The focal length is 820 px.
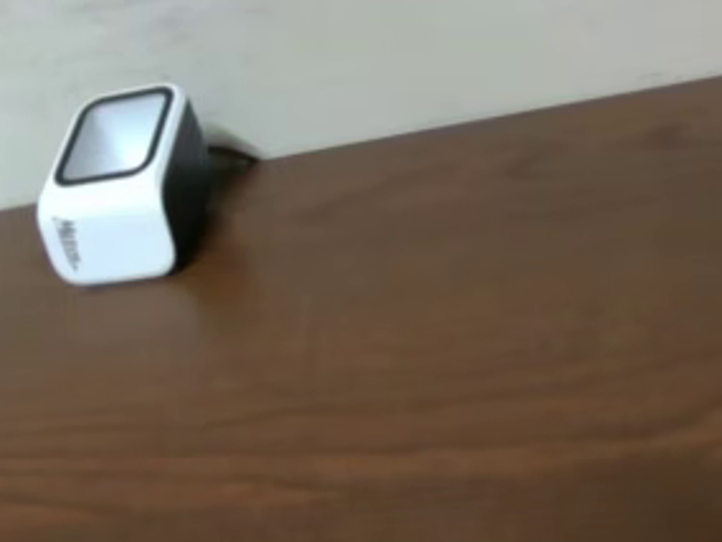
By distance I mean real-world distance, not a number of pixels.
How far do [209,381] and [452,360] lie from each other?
12.2cm

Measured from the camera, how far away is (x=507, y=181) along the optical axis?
50.3cm

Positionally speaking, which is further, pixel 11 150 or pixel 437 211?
pixel 11 150

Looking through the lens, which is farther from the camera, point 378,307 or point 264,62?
point 264,62

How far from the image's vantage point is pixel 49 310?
0.509 meters

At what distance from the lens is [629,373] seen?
340 mm

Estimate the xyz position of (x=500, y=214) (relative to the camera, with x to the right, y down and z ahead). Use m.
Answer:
(0.080, -0.033, 0.473)

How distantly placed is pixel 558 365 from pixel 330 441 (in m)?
0.103

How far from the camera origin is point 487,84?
58.2 centimetres

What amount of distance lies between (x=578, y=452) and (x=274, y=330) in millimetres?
177

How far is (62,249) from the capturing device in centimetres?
51.5

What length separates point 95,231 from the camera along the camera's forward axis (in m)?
0.504

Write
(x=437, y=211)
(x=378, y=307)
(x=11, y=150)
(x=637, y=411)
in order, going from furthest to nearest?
(x=11, y=150)
(x=437, y=211)
(x=378, y=307)
(x=637, y=411)

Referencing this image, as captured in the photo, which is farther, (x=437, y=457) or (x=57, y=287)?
(x=57, y=287)

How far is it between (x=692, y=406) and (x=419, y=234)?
0.200 metres

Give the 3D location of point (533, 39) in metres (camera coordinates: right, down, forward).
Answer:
(0.118, -0.159, 0.560)

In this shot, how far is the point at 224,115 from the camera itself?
61.8 centimetres

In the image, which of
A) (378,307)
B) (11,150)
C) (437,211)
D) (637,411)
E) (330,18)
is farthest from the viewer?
(11,150)

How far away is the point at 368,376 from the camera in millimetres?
380

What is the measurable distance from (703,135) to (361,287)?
231 millimetres

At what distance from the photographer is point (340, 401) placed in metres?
0.370

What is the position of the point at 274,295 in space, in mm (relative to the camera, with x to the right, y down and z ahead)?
(-48, 13, 458)

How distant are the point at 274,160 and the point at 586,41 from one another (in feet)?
0.781
